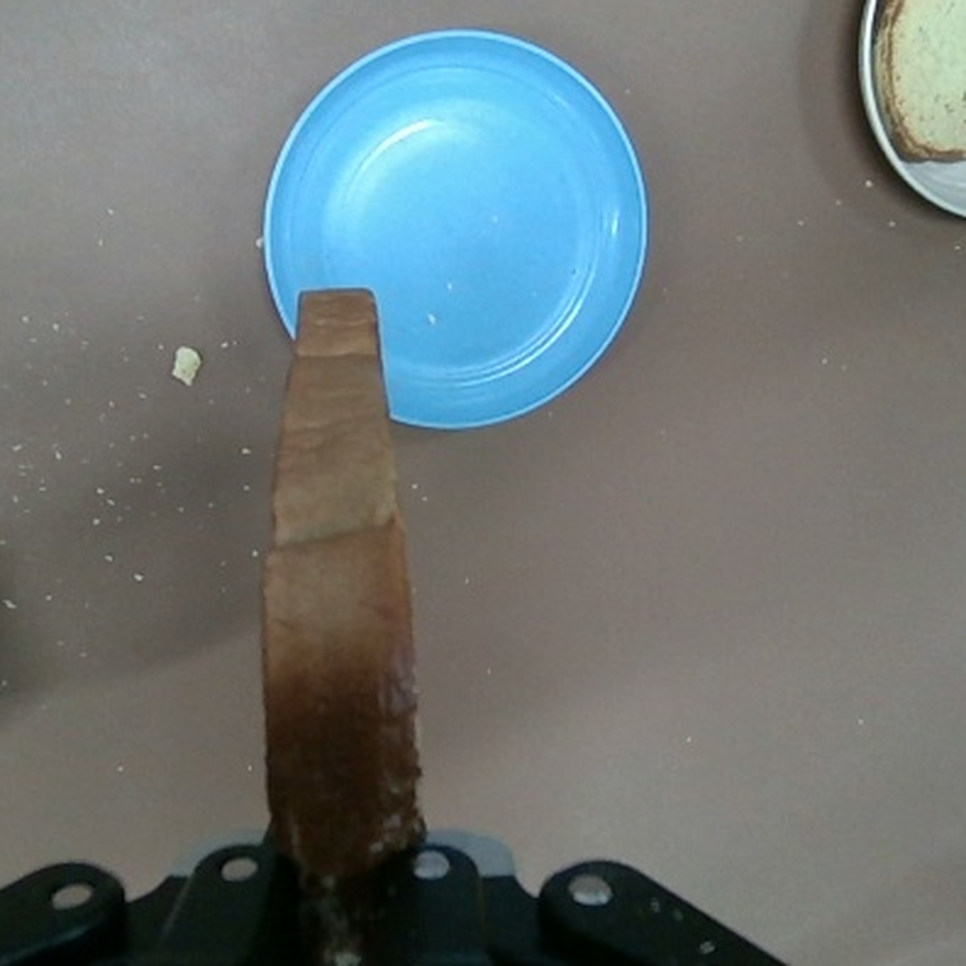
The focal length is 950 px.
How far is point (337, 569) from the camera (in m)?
0.125
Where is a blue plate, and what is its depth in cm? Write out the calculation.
Position in the image: (459, 179)
Edge pixels: (313, 104), (606, 343)
Size in the image = √((606 - 313)² + (343 - 104)²) = 378 px
Real size ≈ 19.7 cm
Distance from the camera = focal length · real size / size in the image = 950 · 19.7 / 378 = 49.5 cm
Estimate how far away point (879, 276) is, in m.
0.553
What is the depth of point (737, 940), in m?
0.101
